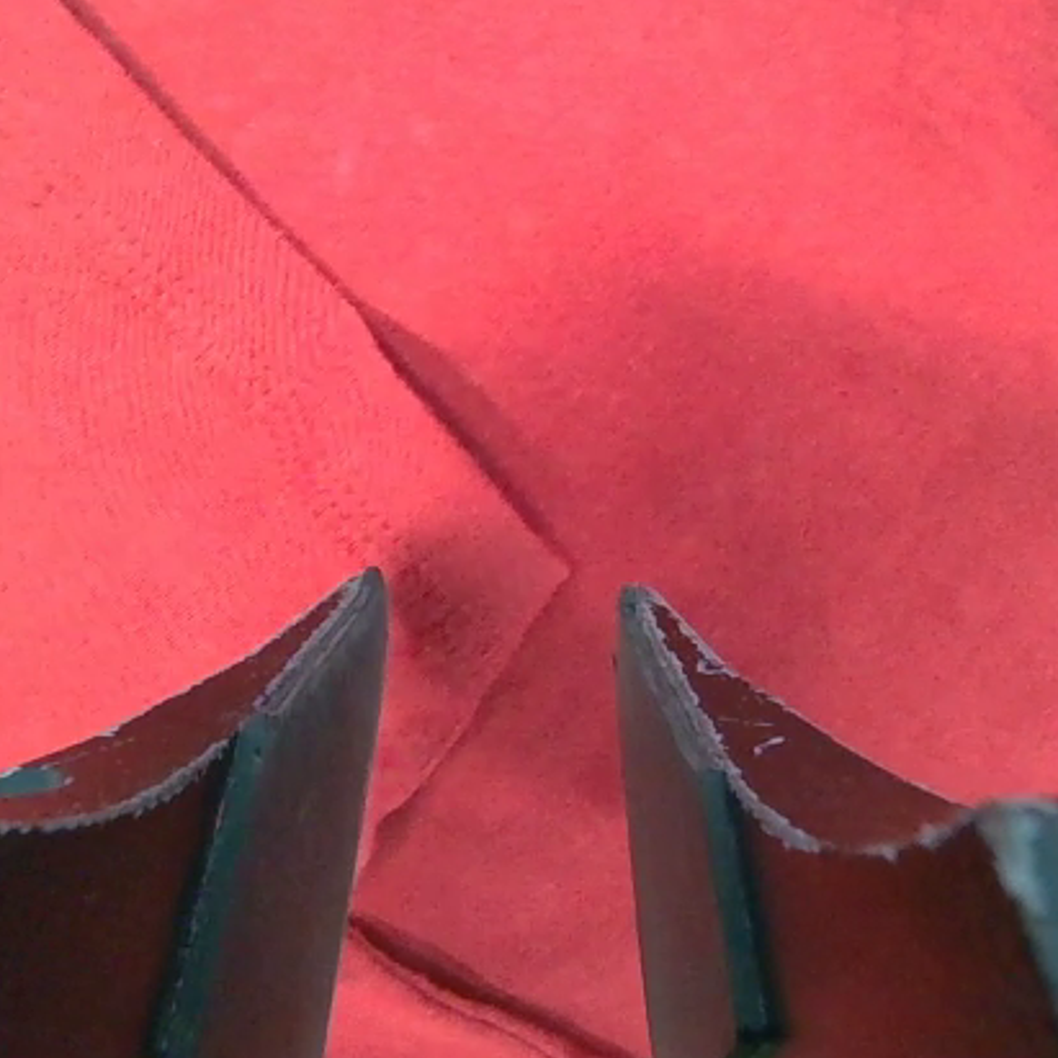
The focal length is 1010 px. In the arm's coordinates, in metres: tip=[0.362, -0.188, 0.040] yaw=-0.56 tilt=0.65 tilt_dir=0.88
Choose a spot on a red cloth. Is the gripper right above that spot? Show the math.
Red cloth: pixel (861, 240)
Spot straight below the gripper: (491, 552)
Offset right in the image ≈ 0.060 m
Offset up in the image ≈ 0.053 m
Image right, in the arm's axes = (cos(yaw), sin(yaw)) = (cos(-0.56), sin(-0.56)) = (0.847, -0.531)
Image up, in the arm's axes = (-sin(yaw), cos(yaw)) = (0.531, 0.847)
Move = offset right × image right + offset up × image up = 0.060 × (0.847, -0.531) + 0.053 × (0.531, 0.847) = (0.079, 0.013) m
Goal = tip + move = (0.362, -0.188) + (0.079, 0.013) = (0.441, -0.175) m
Length of the move = √(0.079² + 0.013²) = 0.080 m
Lined up (within 0.02 m)? 0.080 ≥ 0.02, so no
